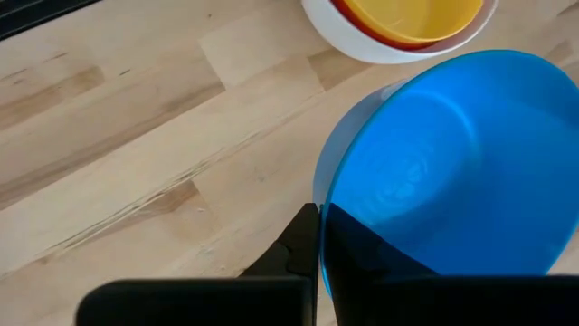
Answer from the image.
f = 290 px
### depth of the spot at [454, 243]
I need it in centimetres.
15.2 cm.

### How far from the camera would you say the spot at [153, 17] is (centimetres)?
21.4 cm.

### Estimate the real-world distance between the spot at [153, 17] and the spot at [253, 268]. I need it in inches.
8.7 in.

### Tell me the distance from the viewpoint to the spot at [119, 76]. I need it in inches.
8.2 in.

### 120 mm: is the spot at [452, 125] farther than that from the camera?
Yes.

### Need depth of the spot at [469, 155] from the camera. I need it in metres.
0.152 m.

